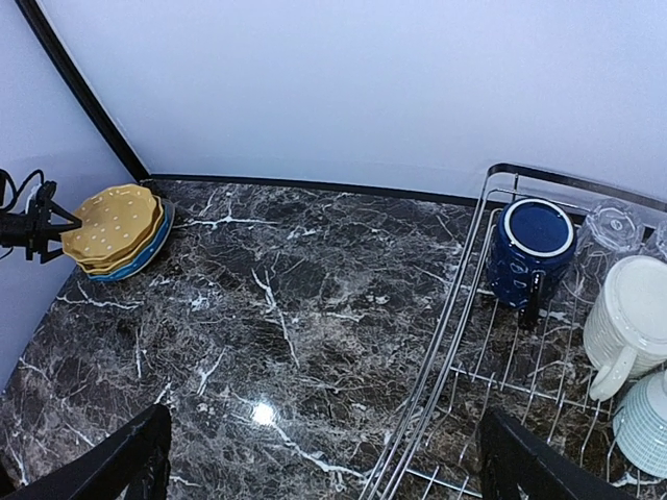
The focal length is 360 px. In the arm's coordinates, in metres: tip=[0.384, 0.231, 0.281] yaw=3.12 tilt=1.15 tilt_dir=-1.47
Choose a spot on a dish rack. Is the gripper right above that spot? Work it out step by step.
Dish rack: at (483, 361)
Going straight down, the gripper lands at: (395, 475)
Error right in the picture ≈ 0.103 m
Error up in the picture ≈ 0.107 m
Picture right, in the arm's axes = (cos(yaw), sin(yaw)) = (cos(3.12), sin(3.12)) = (-1.000, 0.022)
Picture up, in the arm's axes = (-sin(yaw), cos(yaw)) = (-0.022, -1.000)
Move = error right × picture right + error up × picture up = 0.103 × (-1.000, 0.022) + 0.107 × (-0.022, -1.000) = (-0.105, -0.105) m
Goal = tip + move = (0.384, 0.231) + (-0.105, -0.105) = (0.279, 0.126) m
Length of the move = √((-0.105)² + (-0.105)²) = 0.148 m
Lined up (within 0.02 m)? 0.148 ≥ 0.02, so no
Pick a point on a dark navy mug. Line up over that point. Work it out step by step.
Dark navy mug: at (534, 245)
Going straight down, the gripper lands at: (395, 475)
Error right in the picture ≈ 0.153 m
Error up in the picture ≈ 0.164 m
Picture right, in the arm's axes = (cos(yaw), sin(yaw)) = (cos(3.12), sin(3.12)) = (-1.000, 0.022)
Picture up, in the arm's axes = (-sin(yaw), cos(yaw)) = (-0.022, -1.000)
Move = error right × picture right + error up × picture up = 0.153 × (-1.000, 0.022) + 0.164 × (-0.022, -1.000) = (-0.157, -0.161) m
Goal = tip + move = (0.384, 0.231) + (-0.157, -0.161) = (0.227, 0.070) m
Length of the move = √((-0.157)² + (-0.161)²) = 0.225 m
Lined up already (within 0.02 m)? 0.225 ≥ 0.02, so no
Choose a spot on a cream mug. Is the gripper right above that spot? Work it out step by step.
Cream mug: at (626, 323)
Going straight down, the gripper lands at: (395, 475)
Error right in the picture ≈ 0.212 m
Error up in the picture ≈ 0.071 m
Picture right, in the arm's axes = (cos(yaw), sin(yaw)) = (cos(3.12), sin(3.12)) = (-1.000, 0.022)
Picture up, in the arm's axes = (-sin(yaw), cos(yaw)) = (-0.022, -1.000)
Move = error right × picture right + error up × picture up = 0.212 × (-1.000, 0.022) + 0.071 × (-0.022, -1.000) = (-0.214, -0.066) m
Goal = tip + move = (0.384, 0.231) + (-0.214, -0.066) = (0.170, 0.165) m
Length of the move = √((-0.214)² + (-0.066)²) = 0.224 m
Lined up (within 0.02 m)? 0.224 ≥ 0.02, so no
